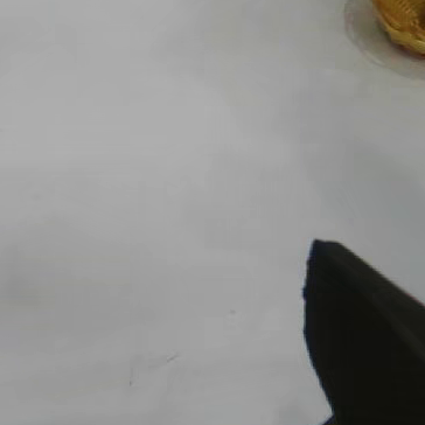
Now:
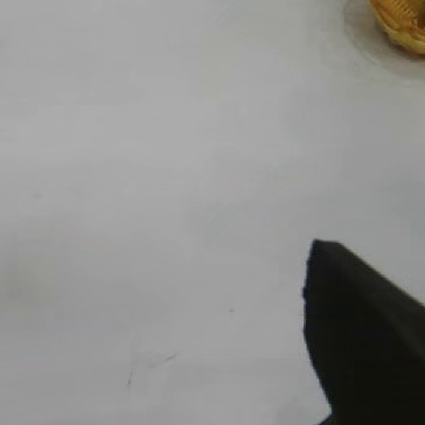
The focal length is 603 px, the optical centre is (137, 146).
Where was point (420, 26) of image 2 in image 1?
[422, 25]
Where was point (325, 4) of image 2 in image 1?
[326, 3]
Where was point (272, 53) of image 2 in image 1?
[273, 52]
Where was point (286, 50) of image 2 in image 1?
[287, 50]
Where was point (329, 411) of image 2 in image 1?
[331, 412]
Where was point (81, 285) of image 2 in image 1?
[80, 286]
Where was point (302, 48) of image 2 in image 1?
[303, 48]
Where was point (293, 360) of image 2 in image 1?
[294, 361]
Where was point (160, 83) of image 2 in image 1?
[160, 83]
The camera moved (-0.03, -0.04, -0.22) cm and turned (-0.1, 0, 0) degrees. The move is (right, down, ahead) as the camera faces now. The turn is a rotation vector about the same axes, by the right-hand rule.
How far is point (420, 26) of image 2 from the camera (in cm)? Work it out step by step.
Match in image 1: (422, 25)
Lens distortion: small
Corrected for the turn = (422, 25) rotated by (0.1, 0, 0) degrees = (422, 24)
Shift in x = 422 - 420 = 2 px, too small to triangulate
Depth ~ 43.2 cm
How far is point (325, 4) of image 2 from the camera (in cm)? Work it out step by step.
Match in image 1: (326, 3)
Lens distortion: small
Corrected for the turn = (326, 3) rotated by (0.1, 0, 0) degrees = (326, 2)
Shift in y = 2 - 4 = -2 px, too small to triangulate
Depth ~ 48.1 cm
